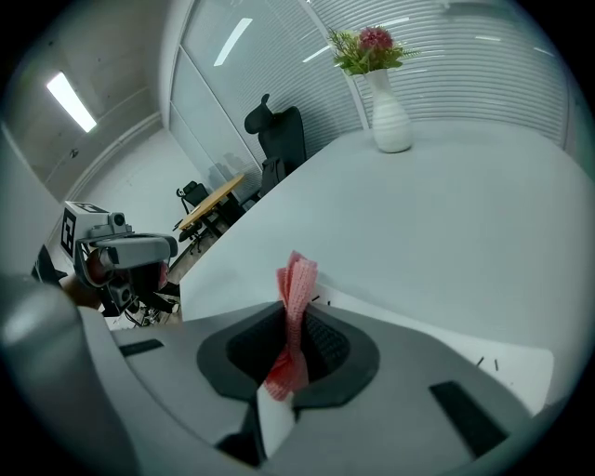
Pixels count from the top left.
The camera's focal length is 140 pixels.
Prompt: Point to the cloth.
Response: (296, 296)

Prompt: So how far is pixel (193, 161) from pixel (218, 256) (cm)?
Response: 344.0

